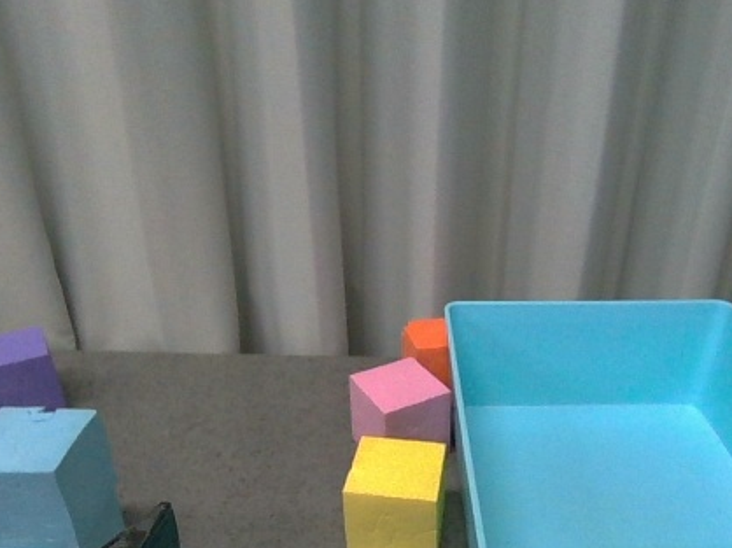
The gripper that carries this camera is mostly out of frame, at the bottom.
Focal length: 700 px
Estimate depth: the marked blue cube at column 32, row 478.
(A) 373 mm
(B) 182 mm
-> (A)
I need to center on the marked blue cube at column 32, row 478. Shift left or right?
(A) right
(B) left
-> (B)
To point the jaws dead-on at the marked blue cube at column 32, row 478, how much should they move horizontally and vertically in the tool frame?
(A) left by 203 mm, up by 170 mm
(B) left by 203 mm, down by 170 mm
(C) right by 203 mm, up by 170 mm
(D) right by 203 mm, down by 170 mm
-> (B)
